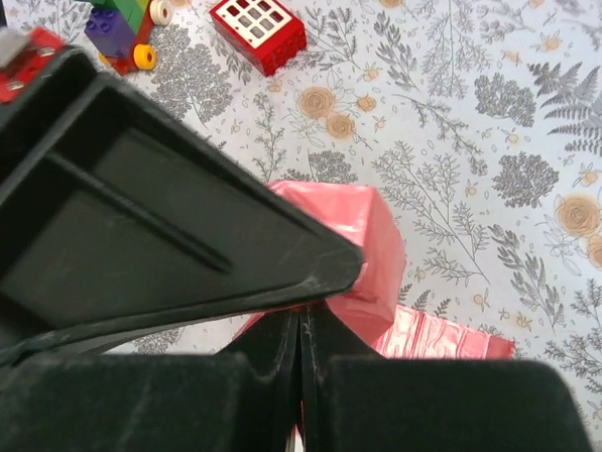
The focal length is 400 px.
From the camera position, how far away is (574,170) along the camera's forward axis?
1.270 ft

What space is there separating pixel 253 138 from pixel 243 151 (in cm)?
1.9

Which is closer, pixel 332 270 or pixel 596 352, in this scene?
pixel 332 270

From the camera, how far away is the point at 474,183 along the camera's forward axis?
39.6 centimetres

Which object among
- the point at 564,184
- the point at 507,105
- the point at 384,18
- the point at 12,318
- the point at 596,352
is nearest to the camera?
the point at 12,318

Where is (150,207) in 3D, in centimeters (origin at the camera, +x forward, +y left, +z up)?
(10.1, 3.8, 0.5)

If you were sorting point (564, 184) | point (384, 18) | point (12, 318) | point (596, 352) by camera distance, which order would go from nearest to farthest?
1. point (12, 318)
2. point (596, 352)
3. point (564, 184)
4. point (384, 18)

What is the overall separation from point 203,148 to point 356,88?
0.378 m

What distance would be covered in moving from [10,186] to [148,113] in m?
0.033

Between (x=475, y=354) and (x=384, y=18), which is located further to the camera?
(x=384, y=18)

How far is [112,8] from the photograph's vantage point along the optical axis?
0.426m

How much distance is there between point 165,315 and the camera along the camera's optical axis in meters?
0.093

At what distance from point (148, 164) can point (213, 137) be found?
359 millimetres

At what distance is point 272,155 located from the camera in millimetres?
433

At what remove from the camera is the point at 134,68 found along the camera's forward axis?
477 mm

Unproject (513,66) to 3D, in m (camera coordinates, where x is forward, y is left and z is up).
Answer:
(0.426, -0.229, 0.172)

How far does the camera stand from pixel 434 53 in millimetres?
442

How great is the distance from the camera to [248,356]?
3.03 inches

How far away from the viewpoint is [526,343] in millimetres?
350

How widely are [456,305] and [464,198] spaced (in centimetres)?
10.7

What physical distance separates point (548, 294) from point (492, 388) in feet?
1.291

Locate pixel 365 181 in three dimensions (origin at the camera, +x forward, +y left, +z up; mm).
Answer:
(412, -67, 46)

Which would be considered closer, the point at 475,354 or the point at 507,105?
the point at 475,354
